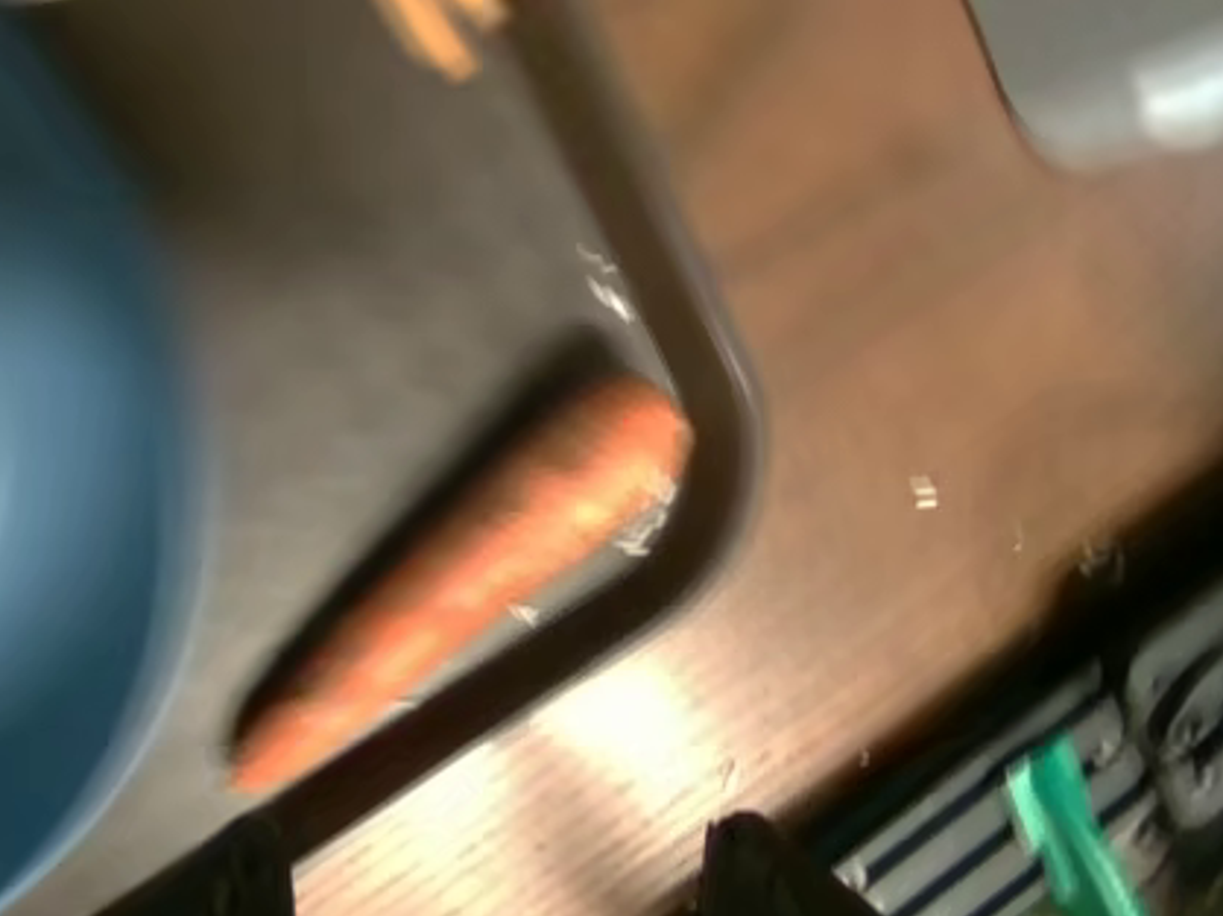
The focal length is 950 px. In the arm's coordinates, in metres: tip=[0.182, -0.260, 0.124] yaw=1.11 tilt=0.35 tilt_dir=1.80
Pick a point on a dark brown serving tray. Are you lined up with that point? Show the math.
Dark brown serving tray: at (428, 256)
Spot straight below the gripper: (333, 543)
Error right in the image ≈ 0.021 m
Error up in the image ≈ 0.063 m
Image right, in the arm's axes = (cos(yaw), sin(yaw)) = (cos(1.11), sin(1.11)) = (0.445, 0.896)
Image up, in the arm's axes = (-sin(yaw), cos(yaw)) = (-0.896, 0.445)
Move = error right · image right + error up · image up = 0.021 · (0.445, 0.896) + 0.063 · (-0.896, 0.445) = (-0.047, 0.047) m
Target = tip + move = (0.182, -0.260) + (-0.047, 0.047) = (0.135, -0.213) m
Length of the move = √((-0.047)² + 0.047²) = 0.066 m
Lined up (within 0.02 m)? 0.066 ≥ 0.02, so no
